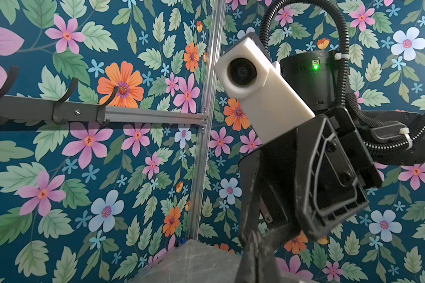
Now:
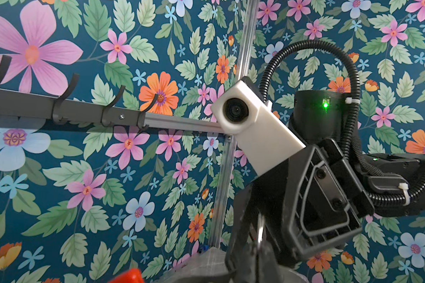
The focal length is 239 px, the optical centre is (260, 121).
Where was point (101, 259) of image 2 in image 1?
[66, 265]
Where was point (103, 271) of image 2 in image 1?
[69, 277]
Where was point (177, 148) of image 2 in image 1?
[145, 142]
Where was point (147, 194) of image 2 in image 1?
[115, 192]
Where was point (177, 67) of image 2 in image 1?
[140, 56]
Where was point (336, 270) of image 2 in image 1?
[312, 250]
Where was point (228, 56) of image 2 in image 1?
[197, 44]
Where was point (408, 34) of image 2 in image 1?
[375, 18]
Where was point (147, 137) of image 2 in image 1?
[110, 132]
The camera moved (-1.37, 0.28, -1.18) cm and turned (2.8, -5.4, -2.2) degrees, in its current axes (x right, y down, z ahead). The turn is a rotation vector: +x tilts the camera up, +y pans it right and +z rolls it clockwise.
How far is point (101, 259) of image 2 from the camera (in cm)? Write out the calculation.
In image 1: (66, 265)
Lens distortion: small, but non-square pixels can throw off triangulation
Estimated depth ≈ 50.0 cm
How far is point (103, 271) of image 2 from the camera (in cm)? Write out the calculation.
In image 1: (69, 277)
Lens distortion: small, but non-square pixels can throw off triangulation
Estimated depth ≈ 50.7 cm
